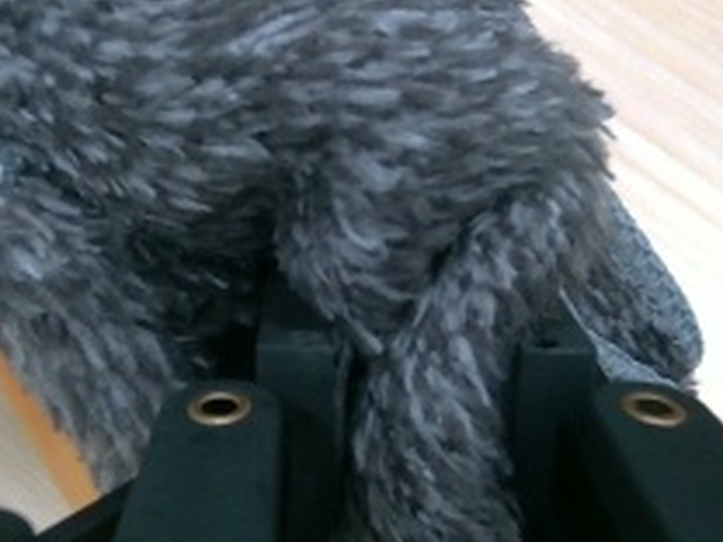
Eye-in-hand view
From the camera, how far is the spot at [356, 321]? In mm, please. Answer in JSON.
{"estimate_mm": 82}
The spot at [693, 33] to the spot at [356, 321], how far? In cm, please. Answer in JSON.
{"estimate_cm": 23.6}
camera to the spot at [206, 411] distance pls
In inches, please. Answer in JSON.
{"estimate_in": 2.9}
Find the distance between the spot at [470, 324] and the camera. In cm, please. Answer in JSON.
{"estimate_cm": 8.0}
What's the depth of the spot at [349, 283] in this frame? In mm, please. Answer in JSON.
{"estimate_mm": 80}
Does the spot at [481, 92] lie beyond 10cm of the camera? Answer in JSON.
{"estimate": false}
